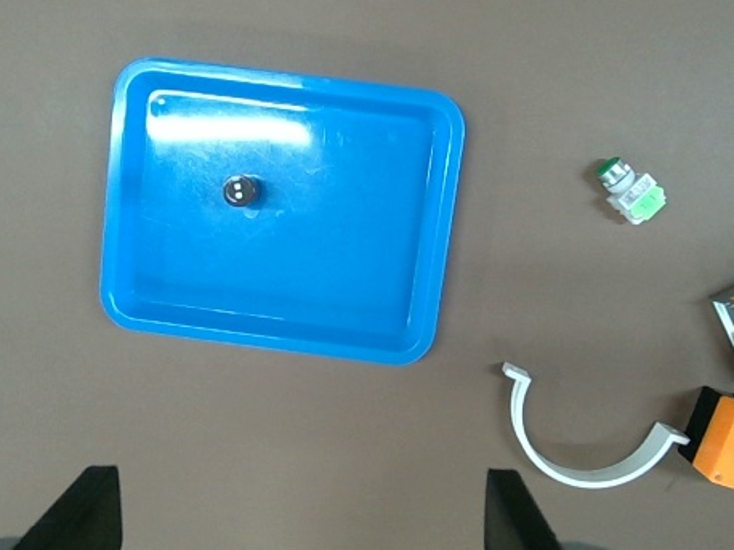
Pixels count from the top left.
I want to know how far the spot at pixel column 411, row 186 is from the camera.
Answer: About 0.61 m
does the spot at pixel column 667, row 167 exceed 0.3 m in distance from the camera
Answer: Yes
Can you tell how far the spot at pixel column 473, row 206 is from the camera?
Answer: About 0.62 m
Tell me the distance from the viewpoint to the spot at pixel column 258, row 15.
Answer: About 0.59 m
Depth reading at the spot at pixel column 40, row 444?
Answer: About 0.65 m
